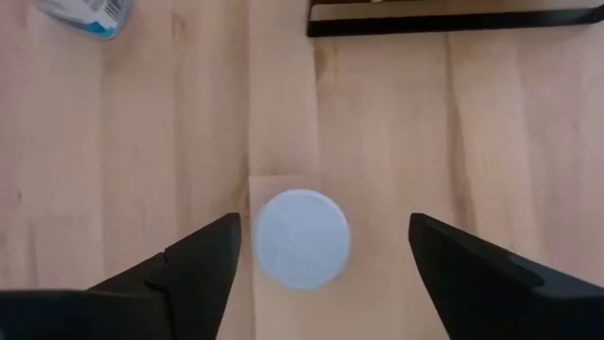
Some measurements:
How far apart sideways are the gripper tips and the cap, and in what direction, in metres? About 0.010 meters left.
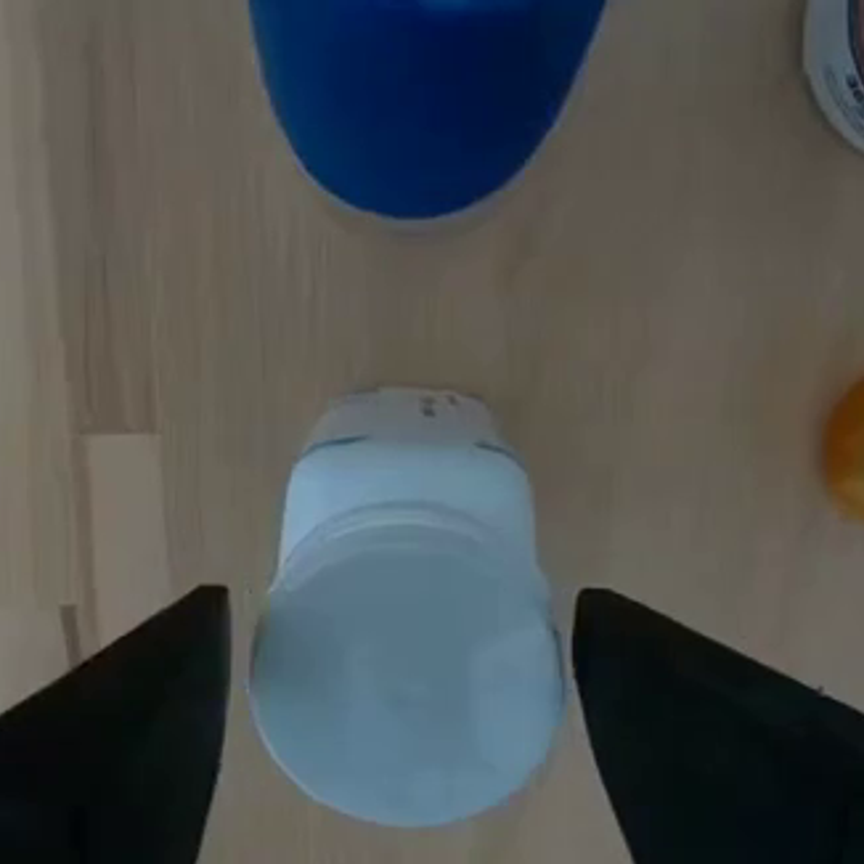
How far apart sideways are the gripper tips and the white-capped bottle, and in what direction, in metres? About 0.002 meters left.
